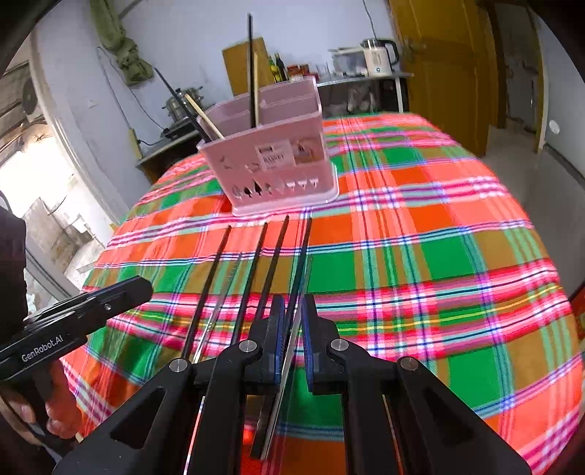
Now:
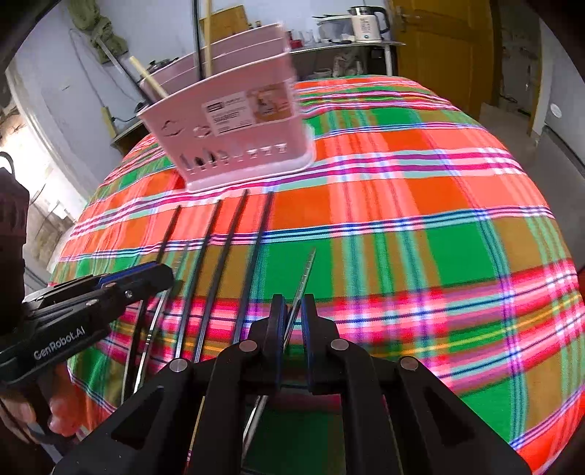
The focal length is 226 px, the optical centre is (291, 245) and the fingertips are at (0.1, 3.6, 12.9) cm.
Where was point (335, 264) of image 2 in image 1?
[356, 269]
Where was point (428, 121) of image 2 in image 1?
[428, 158]
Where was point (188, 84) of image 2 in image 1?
[241, 128]
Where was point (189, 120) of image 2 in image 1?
[243, 158]
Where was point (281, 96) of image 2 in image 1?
[317, 145]
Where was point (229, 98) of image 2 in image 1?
[277, 144]
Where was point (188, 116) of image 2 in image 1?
[242, 155]
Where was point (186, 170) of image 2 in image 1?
[235, 197]
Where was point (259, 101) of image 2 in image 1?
[300, 147]
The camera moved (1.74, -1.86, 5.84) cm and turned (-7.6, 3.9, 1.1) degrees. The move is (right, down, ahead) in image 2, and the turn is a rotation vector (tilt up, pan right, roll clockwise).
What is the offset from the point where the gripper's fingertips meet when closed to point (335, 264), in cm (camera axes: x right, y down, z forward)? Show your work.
In image 1: (356, 269)
Lens distortion: small
Without the rotation = (356, 269) rotated by (7.6, -3.9, -1.1) degrees = (340, 238)
Disparity in y = 238 - 264 = -26 px
Pixels from centre = 238 - 245 = -7 px
Depth = (focal length · move down - pixels from centre · move ahead) / disparity = (226 · (-1.86) - (-7) · 5.84) / (-26) = (-420.36 - (-40.88)) / (-26) = -379.48 / (-26) = 14.6 cm
Right of the camera = (x - centre x) · depth / focal length = (335 - 291) · 14.6 / 226 = 2.8 cm
Down from the camera = (y - centre y) · depth / focal length = (264 - 245) · 14.6 / 226 = 1.2 cm
From the fingertips = (right, down, depth) - fingertips = (2.8, 1.2, 14.6) - (0.1, 3.6, 12.9) = (2.7, -2.4, 1.7) cm
Would the fingertips close on that exact spot? no
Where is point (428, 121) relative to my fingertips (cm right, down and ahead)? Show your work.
In image 1: (428, 158)
Lens distortion: too large to triangulate
Estimated depth ≈ 19.9 cm
Right of the camera ≈ 16.2 cm
Down from the camera ≈ -14.6 cm
From the fingertips = (right, down, depth) - fingertips = (16.2, -14.6, 19.9) - (0.1, 3.6, 12.9) = (16.1, -18.2, 7.0) cm
Would the fingertips close on that exact spot? no
